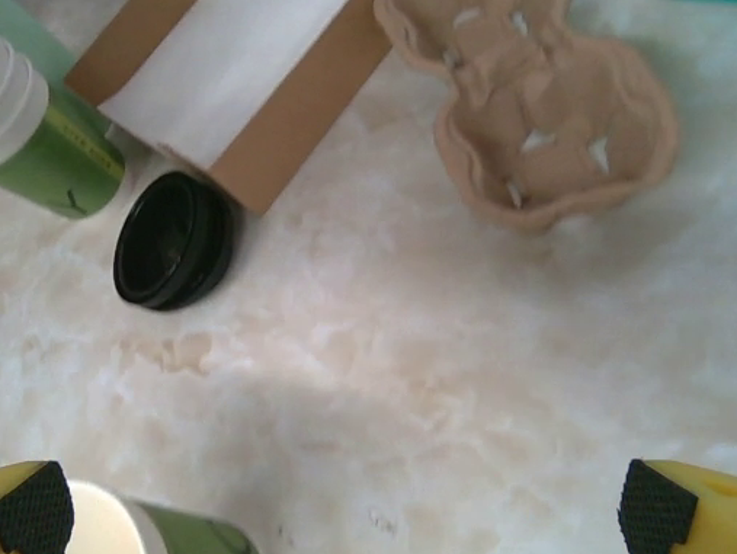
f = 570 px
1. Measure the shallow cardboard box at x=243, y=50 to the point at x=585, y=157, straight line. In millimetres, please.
270 mm
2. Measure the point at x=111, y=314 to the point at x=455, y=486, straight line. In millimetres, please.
264 mm
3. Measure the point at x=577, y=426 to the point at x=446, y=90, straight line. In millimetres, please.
216 mm
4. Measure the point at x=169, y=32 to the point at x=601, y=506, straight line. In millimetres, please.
471 mm
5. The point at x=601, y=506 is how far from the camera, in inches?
9.6 in
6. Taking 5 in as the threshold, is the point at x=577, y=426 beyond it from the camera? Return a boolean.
True
